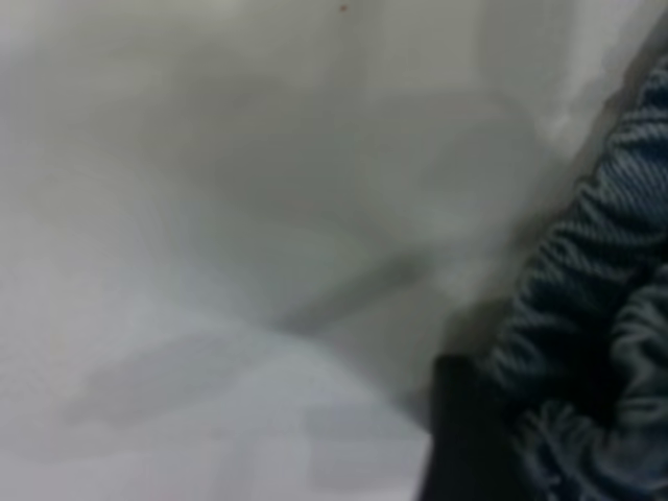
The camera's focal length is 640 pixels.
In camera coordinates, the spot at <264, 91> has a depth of 0.118 m.
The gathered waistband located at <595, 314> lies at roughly 0.126 m from the camera.
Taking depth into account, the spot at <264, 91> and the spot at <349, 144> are 0.019 m apart.
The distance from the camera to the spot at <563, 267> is 0.127 m.
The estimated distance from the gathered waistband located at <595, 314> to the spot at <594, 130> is 0.036 m.
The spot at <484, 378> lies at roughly 0.118 m from the camera.
